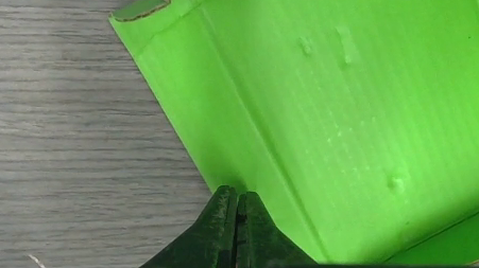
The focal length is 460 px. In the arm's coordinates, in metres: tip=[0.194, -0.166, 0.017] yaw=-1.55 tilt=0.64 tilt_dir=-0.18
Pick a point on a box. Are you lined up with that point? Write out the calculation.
Box: at (415, 70)
Spot straight below the gripper: (232, 197)
Gap right in the picture ≈ 0.059 m
Gap up in the picture ≈ 0.042 m
Picture right, in the arm's axes = (cos(yaw), sin(yaw)) = (cos(-1.55), sin(-1.55)) = (0.021, -1.000)
Picture up, in the arm's axes = (-sin(yaw), cos(yaw)) = (1.000, 0.021)
Move = gap right × picture right + gap up × picture up = 0.059 × (0.021, -1.000) + 0.042 × (1.000, 0.021) = (0.043, -0.058) m
New position = tip + move = (0.194, -0.166) + (0.043, -0.058) = (0.237, -0.224) m
Distance to move = √(0.043² + (-0.058)²) = 0.072 m
Lined up (within 0.02 m)? 0.072 ≥ 0.02, so no
